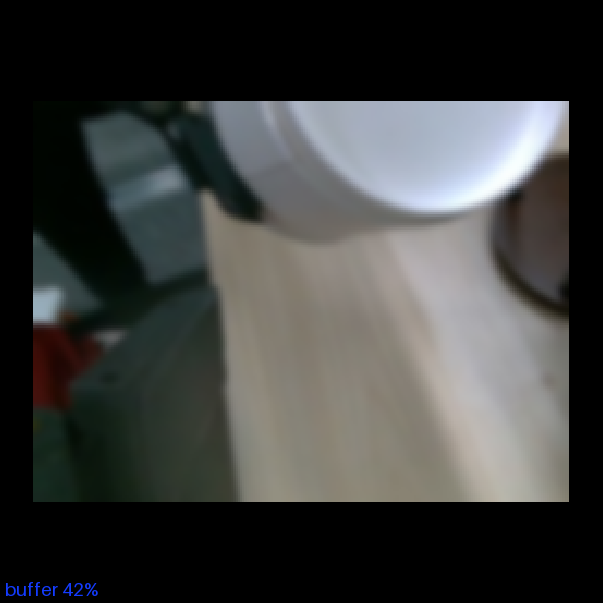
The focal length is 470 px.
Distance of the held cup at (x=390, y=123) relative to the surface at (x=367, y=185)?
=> 1.4 centimeters
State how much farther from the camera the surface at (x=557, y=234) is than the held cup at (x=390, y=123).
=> 13.4 centimeters
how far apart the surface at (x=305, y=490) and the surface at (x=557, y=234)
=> 17.6 centimeters
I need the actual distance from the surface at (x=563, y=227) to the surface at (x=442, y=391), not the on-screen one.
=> 10.7 centimeters
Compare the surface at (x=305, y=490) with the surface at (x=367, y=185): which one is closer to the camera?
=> the surface at (x=367, y=185)
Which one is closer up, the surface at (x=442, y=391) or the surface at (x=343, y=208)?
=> the surface at (x=343, y=208)
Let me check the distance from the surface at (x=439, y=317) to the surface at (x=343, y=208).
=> 14.7 centimeters
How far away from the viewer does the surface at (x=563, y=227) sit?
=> 22.4 centimeters
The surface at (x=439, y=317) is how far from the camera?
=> 23.3 centimeters
